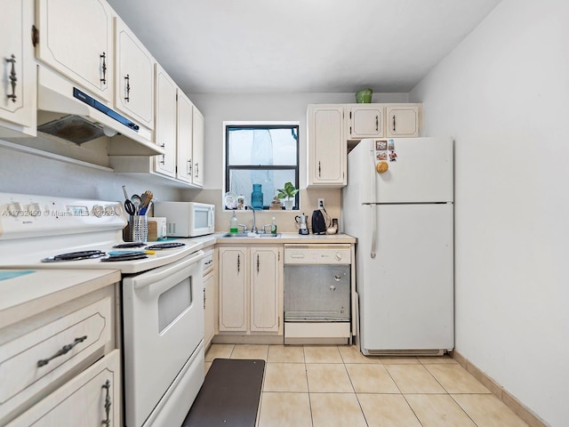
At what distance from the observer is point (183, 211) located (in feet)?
7.57

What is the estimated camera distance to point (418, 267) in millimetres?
2139

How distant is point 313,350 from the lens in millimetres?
2311

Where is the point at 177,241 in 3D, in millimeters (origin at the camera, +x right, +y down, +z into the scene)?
(-776, 203, 1955)

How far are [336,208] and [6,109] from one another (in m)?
2.65

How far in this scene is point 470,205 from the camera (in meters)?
1.97

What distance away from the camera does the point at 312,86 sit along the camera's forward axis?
9.43ft

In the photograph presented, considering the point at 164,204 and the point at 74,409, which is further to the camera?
the point at 164,204

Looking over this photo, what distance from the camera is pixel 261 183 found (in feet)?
10.6

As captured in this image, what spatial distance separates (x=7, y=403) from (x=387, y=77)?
10.5 ft

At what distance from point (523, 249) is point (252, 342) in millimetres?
2105

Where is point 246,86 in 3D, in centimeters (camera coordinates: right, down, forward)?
(-40, -135, 288)

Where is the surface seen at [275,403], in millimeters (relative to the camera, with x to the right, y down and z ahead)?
(-57, 1151, 1636)

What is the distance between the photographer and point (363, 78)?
2.72 metres

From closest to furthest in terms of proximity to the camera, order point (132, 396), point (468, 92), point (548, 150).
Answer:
1. point (132, 396)
2. point (548, 150)
3. point (468, 92)

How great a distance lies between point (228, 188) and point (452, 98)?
2.38m

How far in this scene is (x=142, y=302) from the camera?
101 cm

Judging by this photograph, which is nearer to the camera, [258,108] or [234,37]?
[234,37]

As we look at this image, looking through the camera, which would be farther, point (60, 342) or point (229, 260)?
point (229, 260)

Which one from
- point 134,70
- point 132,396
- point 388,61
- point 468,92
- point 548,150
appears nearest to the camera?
point 132,396

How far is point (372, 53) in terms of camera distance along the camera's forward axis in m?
2.29

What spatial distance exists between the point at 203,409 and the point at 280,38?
2574 mm

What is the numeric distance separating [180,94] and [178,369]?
2.07 m
